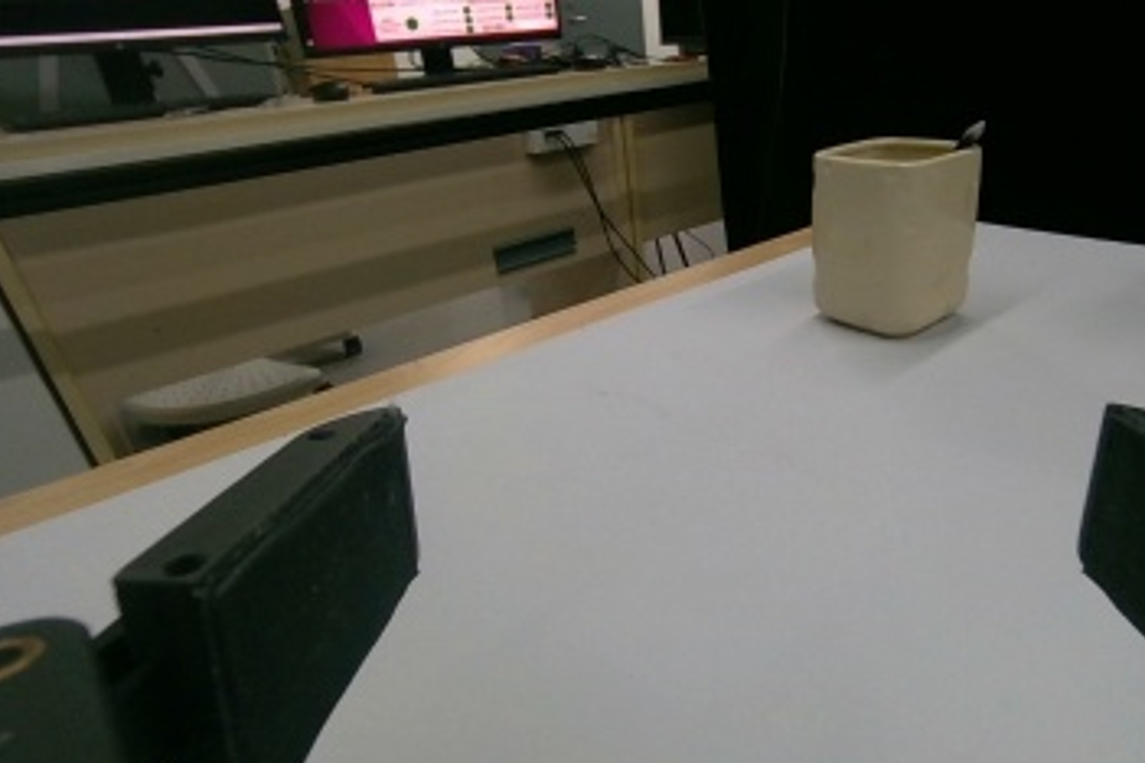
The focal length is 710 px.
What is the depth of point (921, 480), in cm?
30.7
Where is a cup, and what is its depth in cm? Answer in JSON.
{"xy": [892, 229], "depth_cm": 40.8}
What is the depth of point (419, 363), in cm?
52.1
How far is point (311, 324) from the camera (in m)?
1.37
